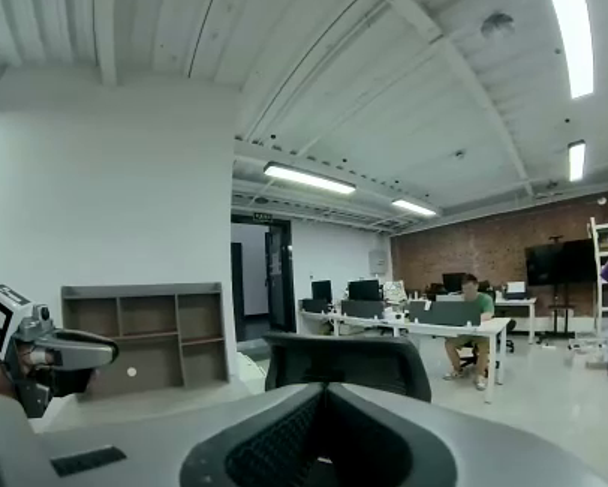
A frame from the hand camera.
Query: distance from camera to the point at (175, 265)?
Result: 1.33 metres
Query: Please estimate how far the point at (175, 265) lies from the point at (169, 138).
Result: 0.90 metres
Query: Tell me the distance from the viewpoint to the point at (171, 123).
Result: 1.47 metres
